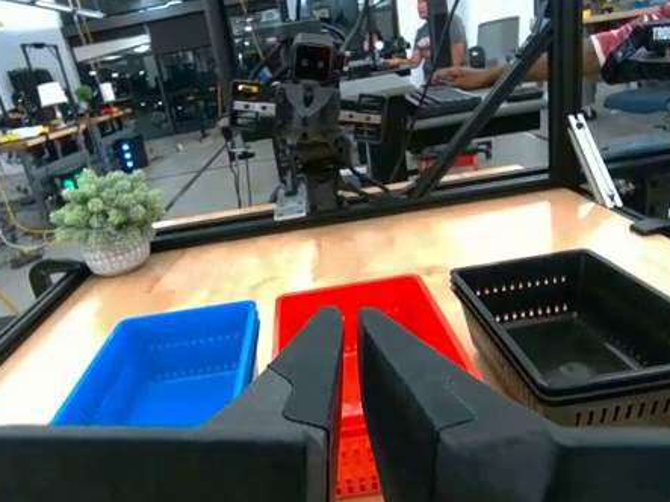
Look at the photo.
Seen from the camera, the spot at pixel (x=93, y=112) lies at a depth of 4237 mm.
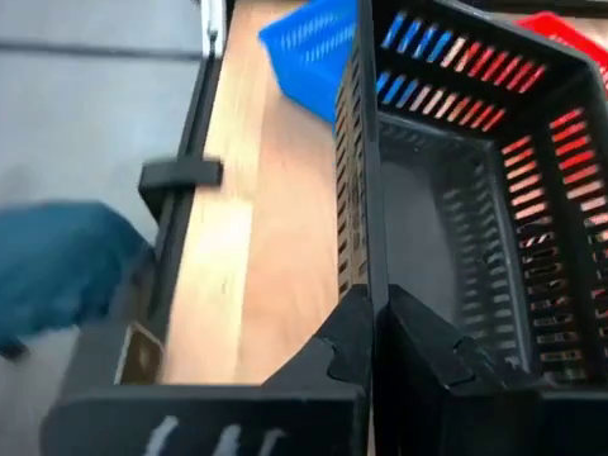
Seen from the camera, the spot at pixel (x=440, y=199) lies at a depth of 177 mm.
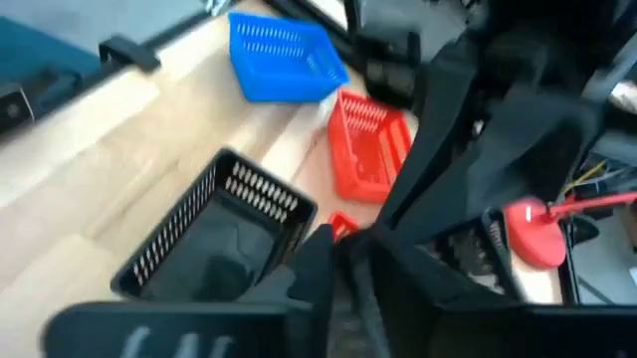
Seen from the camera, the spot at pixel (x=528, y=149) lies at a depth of 120 mm.
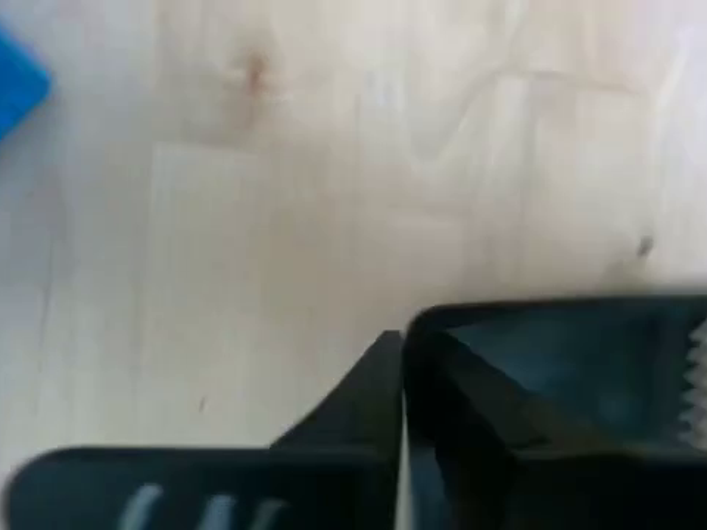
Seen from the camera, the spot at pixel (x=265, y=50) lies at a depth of 128 mm.
